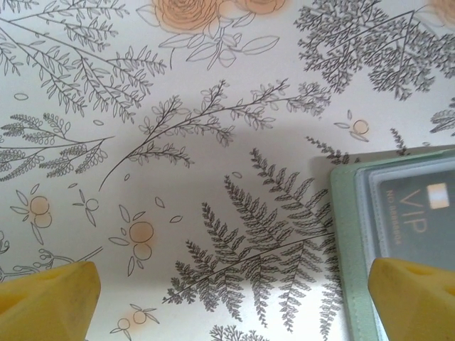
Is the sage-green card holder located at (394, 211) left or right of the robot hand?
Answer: The sage-green card holder located at (394, 211)? right.
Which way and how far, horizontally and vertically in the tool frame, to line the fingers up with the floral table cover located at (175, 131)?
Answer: The gripper should go 3.1 cm to the left and 2.6 cm up.
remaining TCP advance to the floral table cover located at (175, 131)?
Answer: Close to 7.1 cm.
